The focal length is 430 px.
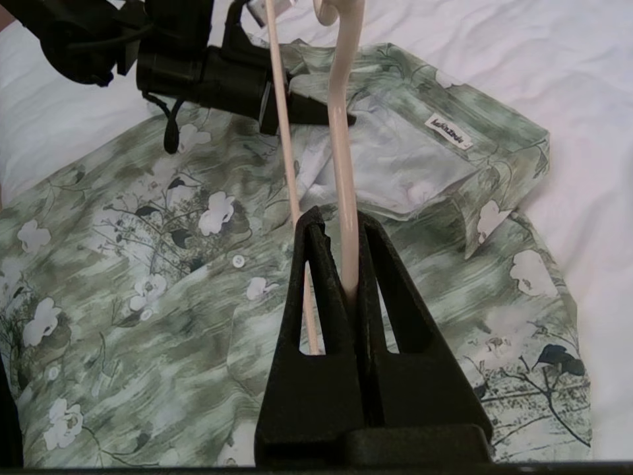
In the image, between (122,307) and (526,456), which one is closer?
(526,456)

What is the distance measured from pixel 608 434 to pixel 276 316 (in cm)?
24.6

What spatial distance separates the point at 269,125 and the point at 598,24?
1.165 feet

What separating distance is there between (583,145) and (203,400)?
0.390 m

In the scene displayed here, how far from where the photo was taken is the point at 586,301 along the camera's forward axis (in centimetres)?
31.3

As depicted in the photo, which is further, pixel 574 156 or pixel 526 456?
pixel 574 156

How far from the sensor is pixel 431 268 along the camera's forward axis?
0.348 metres

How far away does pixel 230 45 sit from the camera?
1.239ft

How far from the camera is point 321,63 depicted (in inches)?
17.29

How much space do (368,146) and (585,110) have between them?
0.658 ft

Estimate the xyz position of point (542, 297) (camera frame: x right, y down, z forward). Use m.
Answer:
(0.162, 0.043, 0.306)

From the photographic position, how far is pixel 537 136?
14.21 inches

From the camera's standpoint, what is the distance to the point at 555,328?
0.290 metres

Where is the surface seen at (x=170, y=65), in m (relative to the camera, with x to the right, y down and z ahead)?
(-0.131, -0.154, 0.375)

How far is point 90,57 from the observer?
372mm

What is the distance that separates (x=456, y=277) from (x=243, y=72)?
0.845 ft

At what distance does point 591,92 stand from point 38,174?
25.01 inches

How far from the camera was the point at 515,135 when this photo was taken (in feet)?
1.237

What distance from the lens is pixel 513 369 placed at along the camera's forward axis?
28.9 centimetres

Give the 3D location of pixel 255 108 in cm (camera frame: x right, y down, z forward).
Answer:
(-5.7, -12.0, 39.2)
